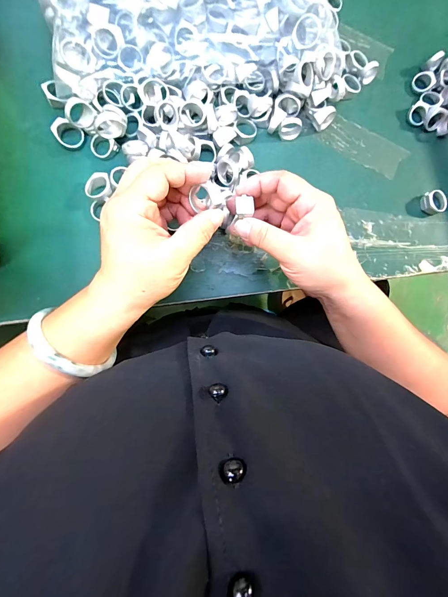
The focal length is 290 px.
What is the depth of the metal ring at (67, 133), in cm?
28.6
